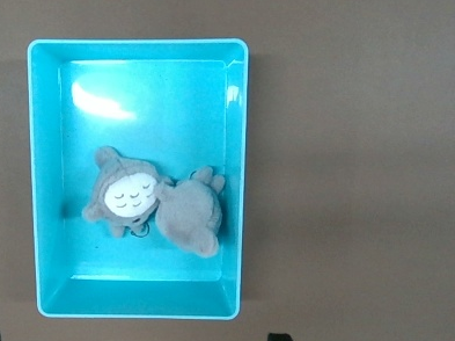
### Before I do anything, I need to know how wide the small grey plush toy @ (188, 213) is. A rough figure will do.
Approx. 8cm

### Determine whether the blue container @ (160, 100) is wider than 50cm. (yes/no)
No

